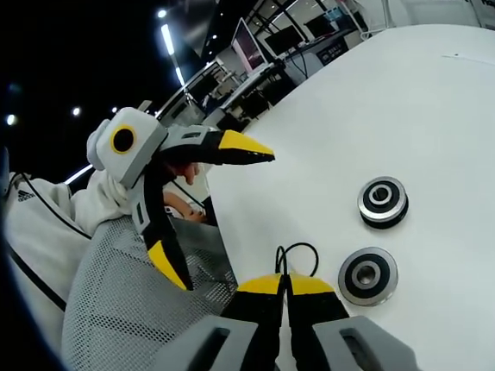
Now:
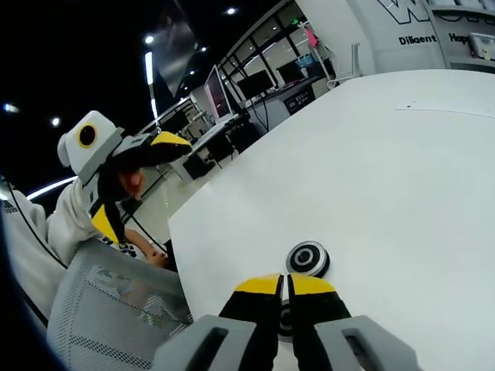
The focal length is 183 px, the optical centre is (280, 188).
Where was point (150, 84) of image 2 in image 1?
[171, 54]
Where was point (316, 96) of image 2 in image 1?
[350, 47]
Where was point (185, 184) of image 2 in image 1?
hidden
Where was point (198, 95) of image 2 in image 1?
[225, 57]
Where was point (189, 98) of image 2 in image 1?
[215, 62]
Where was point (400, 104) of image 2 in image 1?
[446, 52]
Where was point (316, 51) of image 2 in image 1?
[344, 4]
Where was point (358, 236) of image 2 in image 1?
[433, 177]
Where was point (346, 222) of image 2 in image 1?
[417, 160]
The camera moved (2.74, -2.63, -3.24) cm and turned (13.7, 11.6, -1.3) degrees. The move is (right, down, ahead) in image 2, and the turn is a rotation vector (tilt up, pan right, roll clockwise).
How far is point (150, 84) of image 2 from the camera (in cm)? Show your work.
Match in image 1: (171, 54)
Lens distortion: too large to triangulate
Estimated depth ≈ 260.0 cm
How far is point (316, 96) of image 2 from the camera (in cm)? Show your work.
Match in image 1: (350, 47)
Lens distortion: too large to triangulate
Estimated depth ≈ 220.1 cm
